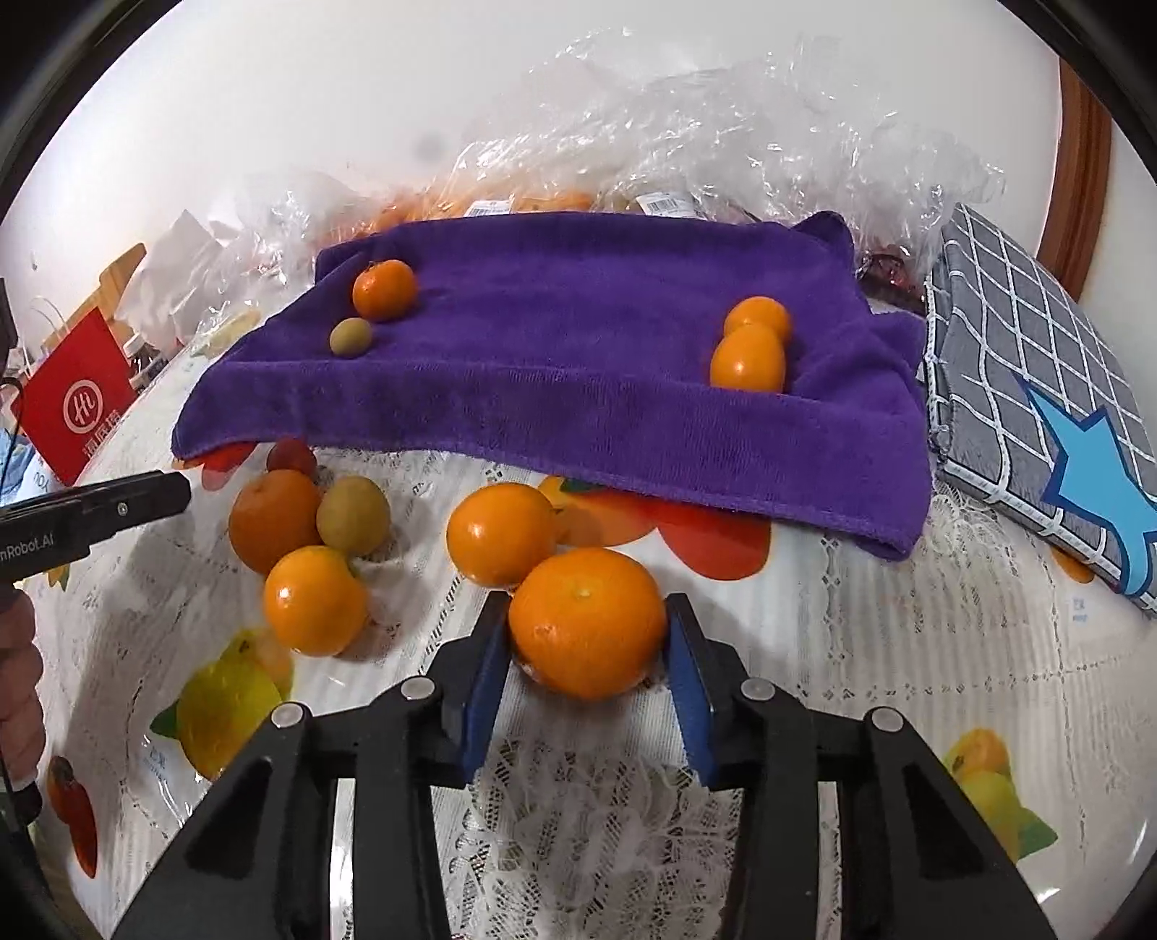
The purple terry towel and the big orange at (588,614) differ in depth, and the closer of them is the big orange.
The estimated width of the big orange at (588,614) is four centimetres.
